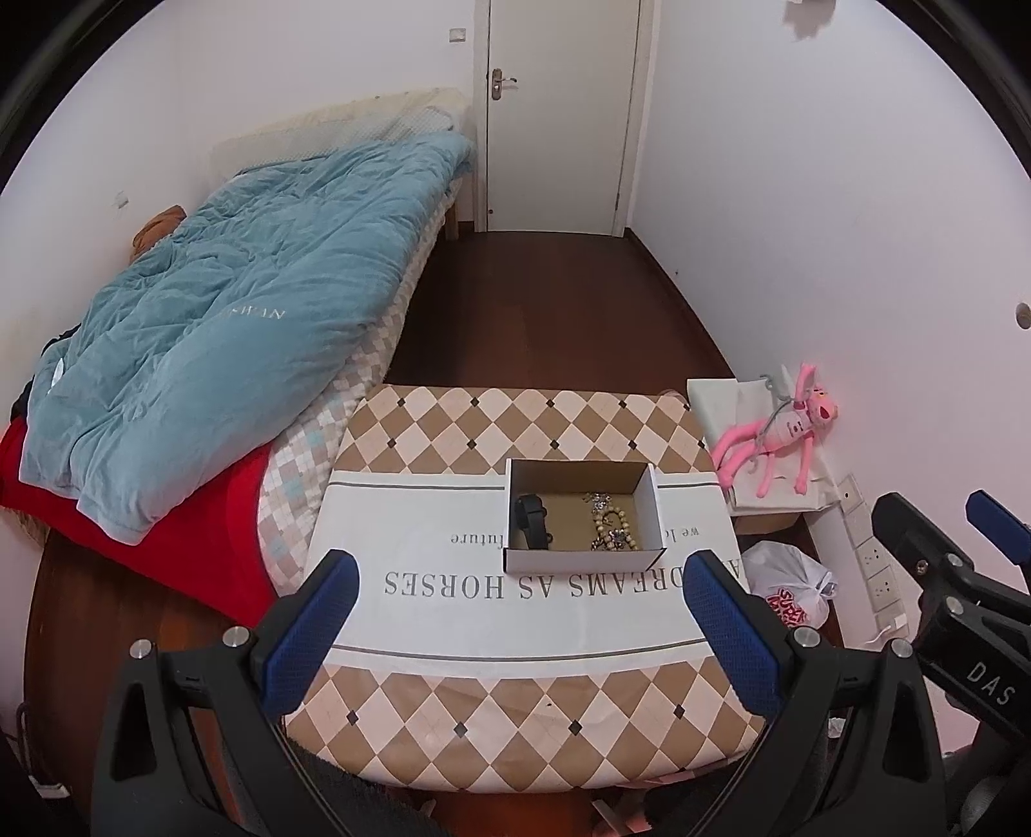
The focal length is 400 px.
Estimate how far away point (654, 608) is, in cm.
42.7
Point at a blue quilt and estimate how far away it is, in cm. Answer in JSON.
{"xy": [220, 335], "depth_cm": 45.0}
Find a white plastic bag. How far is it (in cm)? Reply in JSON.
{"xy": [796, 585], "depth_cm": 69.7}
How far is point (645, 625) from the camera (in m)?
0.413
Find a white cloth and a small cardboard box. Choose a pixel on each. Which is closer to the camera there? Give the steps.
White cloth: pixel (721, 402), depth ≈ 100.0 cm
Small cardboard box: pixel (560, 483), depth ≈ 51.2 cm
Depths: 51.2 < 100.0
Closer: small cardboard box
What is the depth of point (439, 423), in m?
0.602
